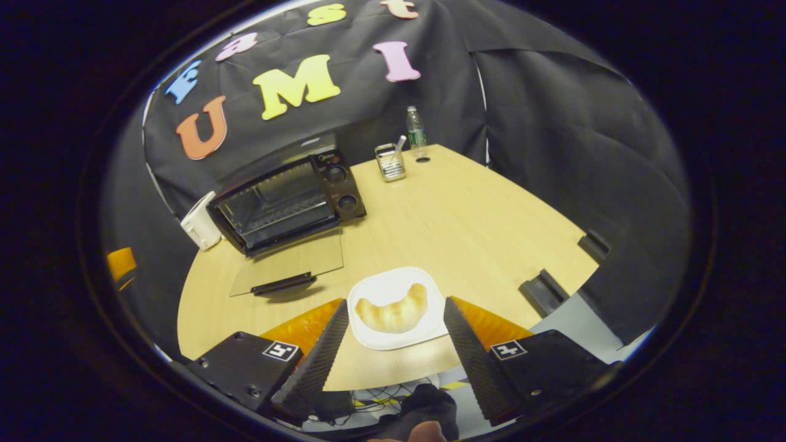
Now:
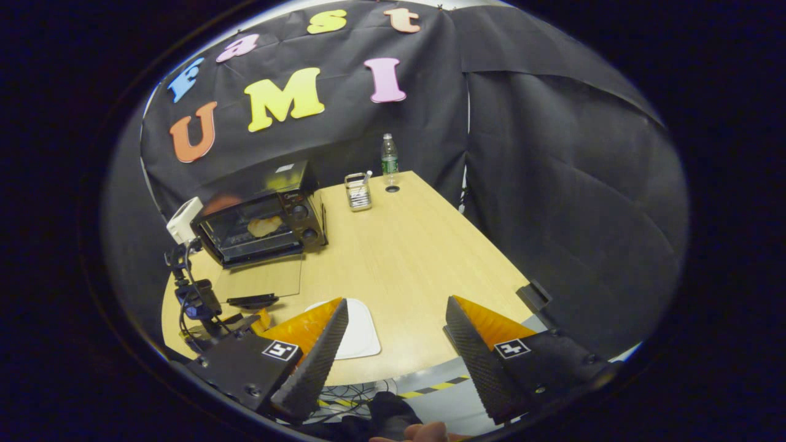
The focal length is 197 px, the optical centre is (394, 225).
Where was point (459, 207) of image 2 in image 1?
hidden
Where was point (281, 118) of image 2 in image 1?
[296, 103]
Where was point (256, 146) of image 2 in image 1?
[273, 133]
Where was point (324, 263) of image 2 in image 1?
[365, 233]
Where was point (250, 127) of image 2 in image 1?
[264, 116]
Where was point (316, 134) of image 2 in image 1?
[335, 115]
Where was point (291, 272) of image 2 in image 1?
[329, 247]
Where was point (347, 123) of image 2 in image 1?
[365, 102]
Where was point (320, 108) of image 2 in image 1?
[336, 90]
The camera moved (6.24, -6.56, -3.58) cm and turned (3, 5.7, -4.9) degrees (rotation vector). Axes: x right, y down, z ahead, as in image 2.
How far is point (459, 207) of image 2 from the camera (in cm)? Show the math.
Same point in image 1: hidden, so can't triangulate
Estimated depth: about 124.8 cm
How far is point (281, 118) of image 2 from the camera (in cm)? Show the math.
Same point in image 1: (296, 103)
Lens distortion: too large to triangulate
Estimated depth: about 63.0 cm
